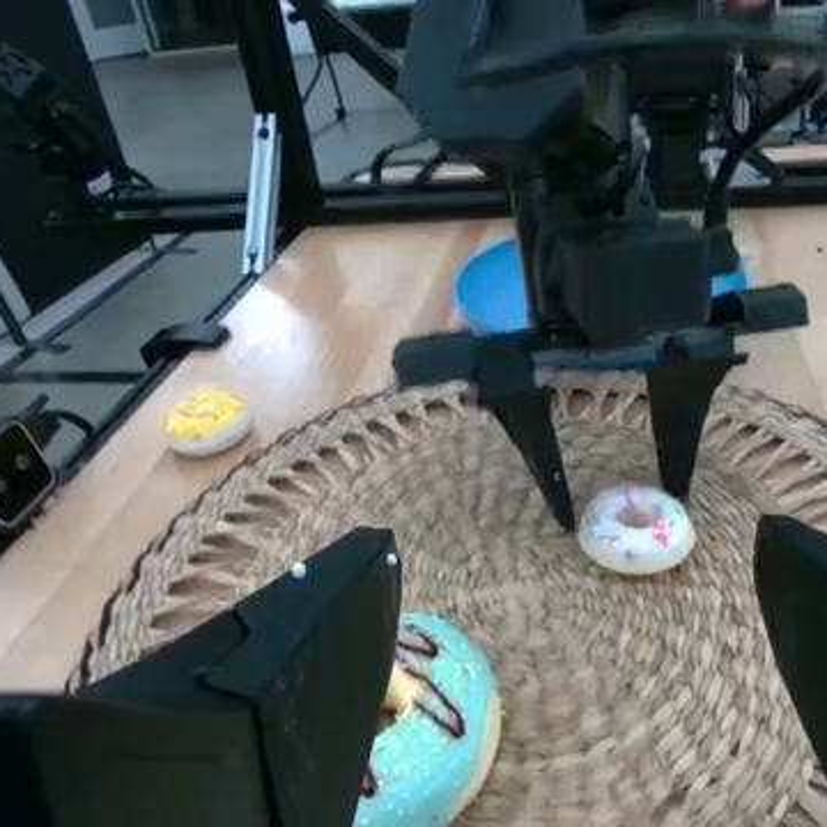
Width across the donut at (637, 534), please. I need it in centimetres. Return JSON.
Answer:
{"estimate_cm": 4.7}
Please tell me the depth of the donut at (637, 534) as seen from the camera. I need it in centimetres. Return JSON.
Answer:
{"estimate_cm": 30.3}
